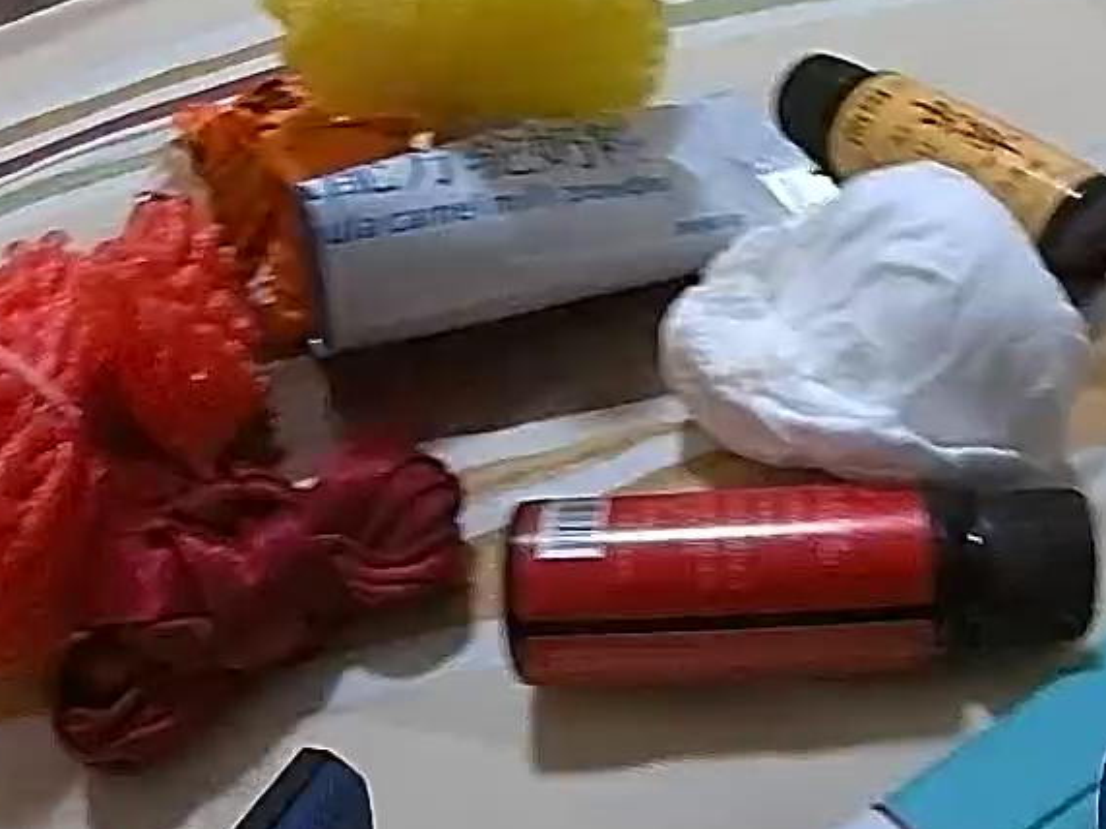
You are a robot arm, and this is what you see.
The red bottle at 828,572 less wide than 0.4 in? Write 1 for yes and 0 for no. 0
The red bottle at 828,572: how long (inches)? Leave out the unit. 2.8
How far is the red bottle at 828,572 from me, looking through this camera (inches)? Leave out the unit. 5.4
